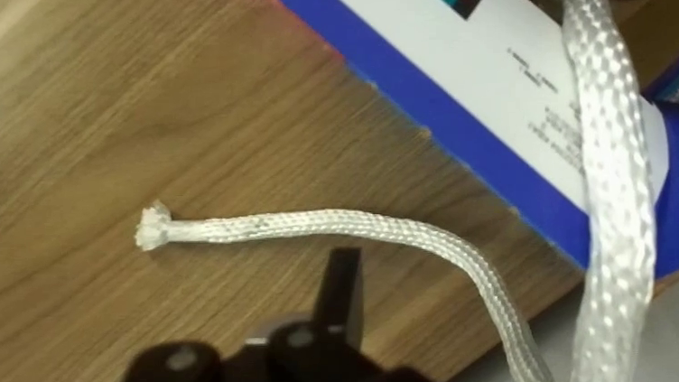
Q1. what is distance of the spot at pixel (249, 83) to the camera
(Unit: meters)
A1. 0.372 m

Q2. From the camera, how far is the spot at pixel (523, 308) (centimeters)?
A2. 38.7 cm

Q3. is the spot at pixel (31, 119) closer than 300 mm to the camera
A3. No

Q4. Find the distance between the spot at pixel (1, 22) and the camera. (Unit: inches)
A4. 15.0 in

